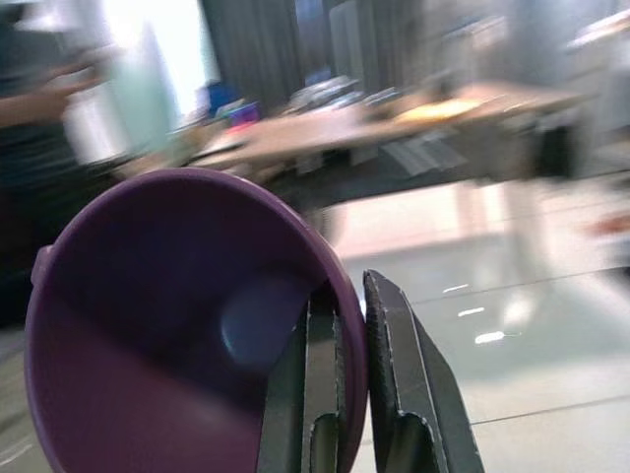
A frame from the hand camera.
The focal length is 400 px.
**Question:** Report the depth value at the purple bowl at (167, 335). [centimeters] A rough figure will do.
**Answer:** 13

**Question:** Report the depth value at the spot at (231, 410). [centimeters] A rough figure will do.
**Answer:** 13

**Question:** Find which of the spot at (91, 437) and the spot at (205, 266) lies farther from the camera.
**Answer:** spot at (205, 266)

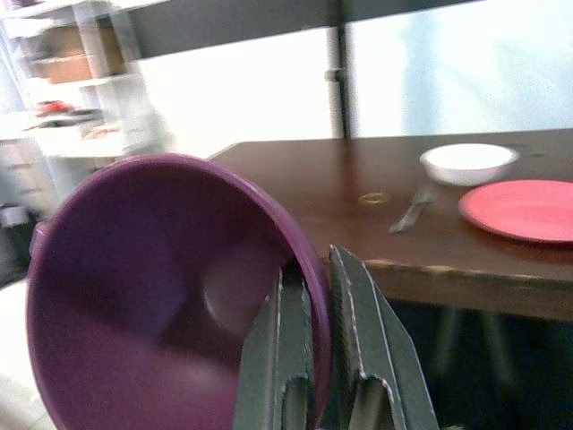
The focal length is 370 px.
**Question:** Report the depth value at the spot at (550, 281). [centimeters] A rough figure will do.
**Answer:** 40

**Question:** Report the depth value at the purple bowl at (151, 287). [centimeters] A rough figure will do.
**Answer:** 13

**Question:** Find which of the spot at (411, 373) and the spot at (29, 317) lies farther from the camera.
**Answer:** spot at (29, 317)

